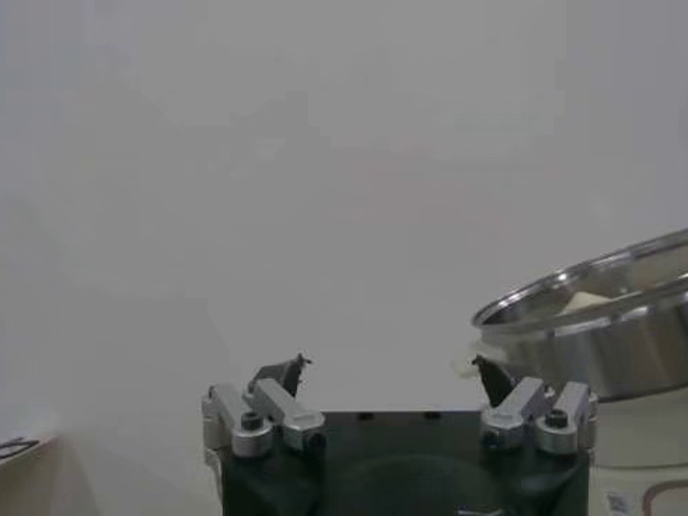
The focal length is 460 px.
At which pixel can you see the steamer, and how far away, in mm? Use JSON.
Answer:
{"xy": [659, 316], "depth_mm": 300}

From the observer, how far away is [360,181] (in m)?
0.742

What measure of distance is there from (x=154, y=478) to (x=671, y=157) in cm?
98.5

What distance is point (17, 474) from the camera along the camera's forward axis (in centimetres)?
72.7

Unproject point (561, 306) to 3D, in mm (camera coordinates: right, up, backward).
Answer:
(266, -59, -548)

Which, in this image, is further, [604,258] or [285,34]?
[285,34]

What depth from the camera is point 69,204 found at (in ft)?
2.397

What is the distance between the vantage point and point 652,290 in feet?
0.993

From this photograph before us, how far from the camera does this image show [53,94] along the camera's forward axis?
0.728 meters

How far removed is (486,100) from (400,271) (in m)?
0.315

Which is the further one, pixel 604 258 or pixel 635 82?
pixel 635 82

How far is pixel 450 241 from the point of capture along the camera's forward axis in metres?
0.739

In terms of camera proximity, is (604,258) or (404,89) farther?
(404,89)

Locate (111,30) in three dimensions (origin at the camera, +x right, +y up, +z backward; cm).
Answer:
(-35.9, 35.2, -72.8)

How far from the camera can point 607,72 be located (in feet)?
2.437

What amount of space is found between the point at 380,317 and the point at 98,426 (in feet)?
1.543

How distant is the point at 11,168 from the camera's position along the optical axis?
2.395ft

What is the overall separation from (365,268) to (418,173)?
177 millimetres
